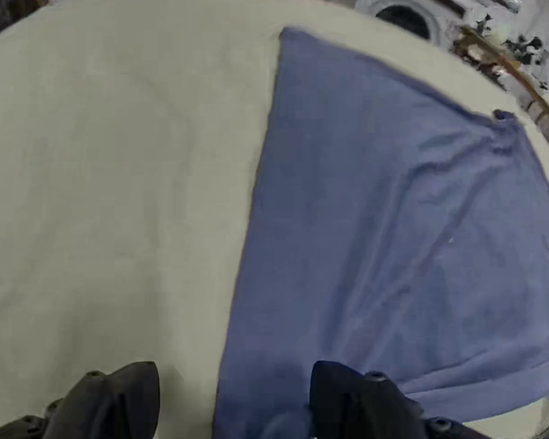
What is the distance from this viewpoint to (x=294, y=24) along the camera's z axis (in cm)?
37.1

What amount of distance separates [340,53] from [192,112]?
275 millimetres

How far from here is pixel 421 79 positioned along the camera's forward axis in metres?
0.384

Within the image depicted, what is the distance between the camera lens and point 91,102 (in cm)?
17.6

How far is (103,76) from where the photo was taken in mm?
194

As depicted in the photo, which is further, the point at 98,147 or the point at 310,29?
the point at 310,29

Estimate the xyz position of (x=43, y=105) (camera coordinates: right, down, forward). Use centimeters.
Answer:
(-21.2, -12.0, 16.4)

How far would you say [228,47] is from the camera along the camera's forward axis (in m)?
0.263

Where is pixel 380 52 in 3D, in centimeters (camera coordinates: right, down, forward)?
(20.8, -31.3, 40.2)

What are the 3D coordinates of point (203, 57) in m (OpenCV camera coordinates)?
(-0.069, -0.178, 0.238)

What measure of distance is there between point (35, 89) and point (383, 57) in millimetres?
516

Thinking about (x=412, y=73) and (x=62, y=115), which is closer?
(x=62, y=115)

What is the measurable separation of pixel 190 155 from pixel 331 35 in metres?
0.380

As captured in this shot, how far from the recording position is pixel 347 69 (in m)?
0.308

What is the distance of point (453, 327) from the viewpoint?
0.198m

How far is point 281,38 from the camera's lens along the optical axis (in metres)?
0.314

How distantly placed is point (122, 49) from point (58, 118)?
12.7 cm

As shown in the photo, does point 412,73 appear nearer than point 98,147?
No

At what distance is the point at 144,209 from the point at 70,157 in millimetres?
82

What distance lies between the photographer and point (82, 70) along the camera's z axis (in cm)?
19.5

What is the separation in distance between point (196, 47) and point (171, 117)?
133 mm
